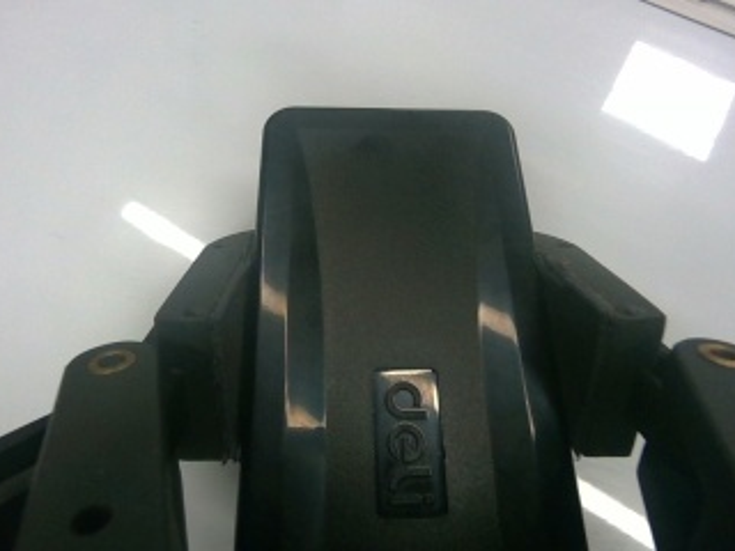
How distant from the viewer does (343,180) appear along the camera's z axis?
3.33 inches

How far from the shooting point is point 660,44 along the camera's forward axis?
0.497 ft

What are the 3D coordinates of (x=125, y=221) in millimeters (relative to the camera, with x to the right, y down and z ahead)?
(-58, -13, 116)

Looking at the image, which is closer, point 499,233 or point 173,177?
point 499,233

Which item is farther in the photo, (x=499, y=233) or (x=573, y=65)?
(x=573, y=65)

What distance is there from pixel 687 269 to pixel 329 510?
0.107 metres

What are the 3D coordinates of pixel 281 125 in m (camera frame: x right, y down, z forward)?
(-0.015, -0.027, 0.089)

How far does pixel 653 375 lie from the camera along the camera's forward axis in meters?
0.069

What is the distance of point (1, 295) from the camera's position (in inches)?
4.21

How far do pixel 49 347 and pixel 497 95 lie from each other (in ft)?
0.421

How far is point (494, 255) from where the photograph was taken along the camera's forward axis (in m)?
0.080

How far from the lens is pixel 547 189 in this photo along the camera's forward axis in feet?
0.424

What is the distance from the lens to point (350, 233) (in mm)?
80

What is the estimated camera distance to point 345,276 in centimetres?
7.8

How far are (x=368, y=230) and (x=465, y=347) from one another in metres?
0.024

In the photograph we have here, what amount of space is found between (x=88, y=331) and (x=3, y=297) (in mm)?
21

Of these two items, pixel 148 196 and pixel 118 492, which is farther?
pixel 148 196

